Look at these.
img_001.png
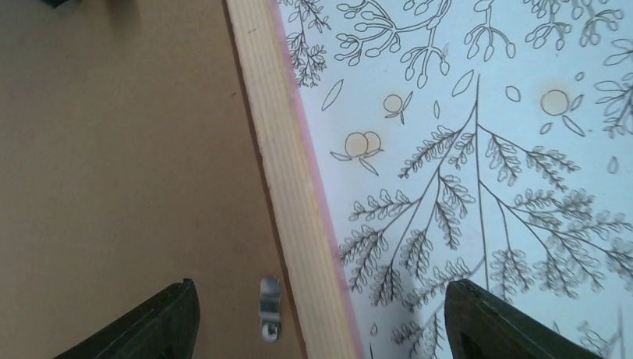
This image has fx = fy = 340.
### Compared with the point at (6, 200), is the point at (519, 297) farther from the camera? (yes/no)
No

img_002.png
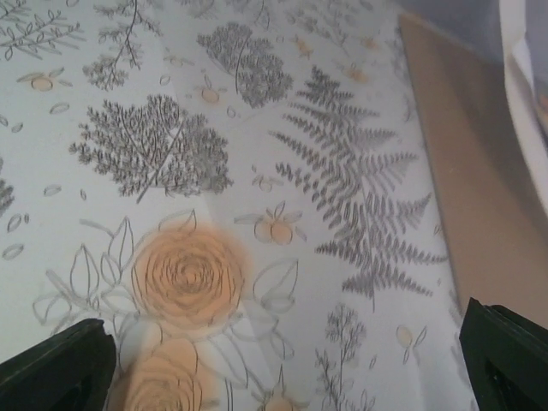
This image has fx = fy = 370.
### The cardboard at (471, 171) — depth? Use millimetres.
239

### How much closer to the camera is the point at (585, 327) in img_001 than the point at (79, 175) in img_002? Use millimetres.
22

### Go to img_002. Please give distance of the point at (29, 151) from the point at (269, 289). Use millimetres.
100

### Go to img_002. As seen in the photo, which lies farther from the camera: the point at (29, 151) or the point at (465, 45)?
point at (465, 45)

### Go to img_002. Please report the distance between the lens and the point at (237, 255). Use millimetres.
141

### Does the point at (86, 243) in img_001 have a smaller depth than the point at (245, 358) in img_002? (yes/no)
No

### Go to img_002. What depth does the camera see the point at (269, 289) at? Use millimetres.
138

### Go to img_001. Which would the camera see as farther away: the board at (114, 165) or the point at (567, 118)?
board at (114, 165)

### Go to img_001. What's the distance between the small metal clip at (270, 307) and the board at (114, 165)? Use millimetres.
88

